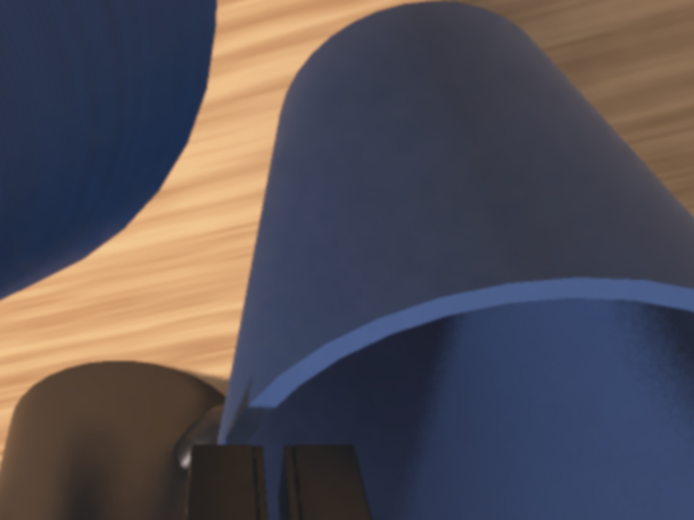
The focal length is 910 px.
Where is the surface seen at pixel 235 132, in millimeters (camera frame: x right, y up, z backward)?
(-24, 27, -193)

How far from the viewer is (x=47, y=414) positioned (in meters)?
0.23

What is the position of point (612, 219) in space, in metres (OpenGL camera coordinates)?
(0.031, 0.005, -0.114)

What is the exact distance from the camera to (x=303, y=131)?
0.514 ft

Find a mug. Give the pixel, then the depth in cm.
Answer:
(92, 511), 20.2 cm

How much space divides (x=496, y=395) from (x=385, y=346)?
2.4 cm

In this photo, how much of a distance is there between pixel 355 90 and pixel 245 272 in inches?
3.05

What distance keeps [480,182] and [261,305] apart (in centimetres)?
3.4

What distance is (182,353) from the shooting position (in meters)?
0.24

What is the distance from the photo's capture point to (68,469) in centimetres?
21.1

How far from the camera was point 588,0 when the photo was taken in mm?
181

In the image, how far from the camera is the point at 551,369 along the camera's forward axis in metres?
0.18

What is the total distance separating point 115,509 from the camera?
203 mm

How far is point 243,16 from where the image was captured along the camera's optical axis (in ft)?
0.57

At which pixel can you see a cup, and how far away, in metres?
(524, 403), 0.180 metres
